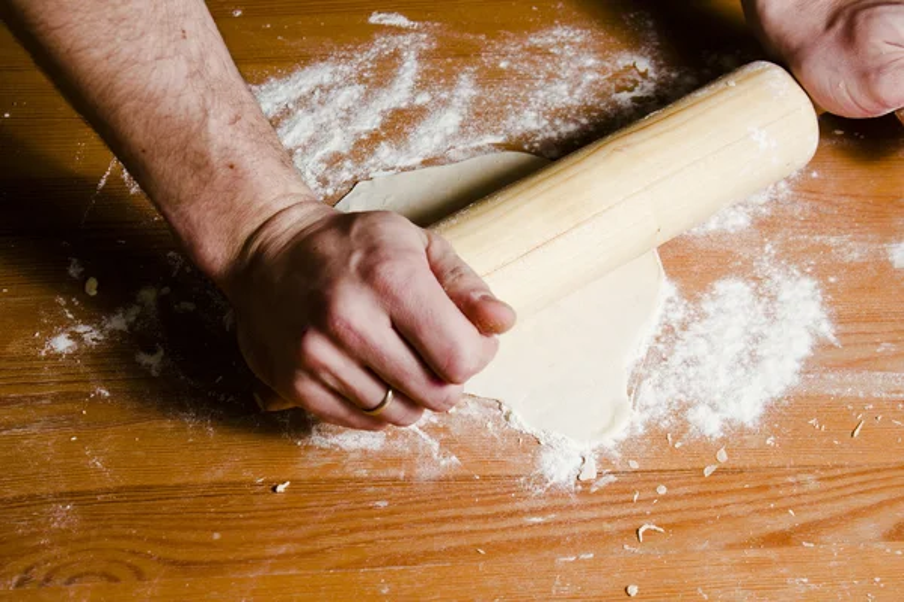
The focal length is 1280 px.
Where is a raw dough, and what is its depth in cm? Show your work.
Pixel: (553, 339)
Edge pixels: (421, 170), (629, 417)
Apparent size = √((629 − 421)² + (417 − 170)²) = 323 px
Physical size ≈ 13.7 cm
Distance from the camera = focal length × physical size ÷ apparent size = 1280 × 13.7 ÷ 323 = 54.3 cm
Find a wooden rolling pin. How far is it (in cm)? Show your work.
Pixel: (638, 188)
Edge pixels: (472, 267), (809, 101)
Apparent size = √((809 − 472)² + (267 − 101)²) = 376 px
Physical size ≈ 15.7 cm
Distance from the camera = focal length × physical size ÷ apparent size = 1280 × 15.7 ÷ 376 = 53.4 cm
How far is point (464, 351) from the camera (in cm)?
45.5
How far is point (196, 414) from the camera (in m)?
0.535
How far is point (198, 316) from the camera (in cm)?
55.8
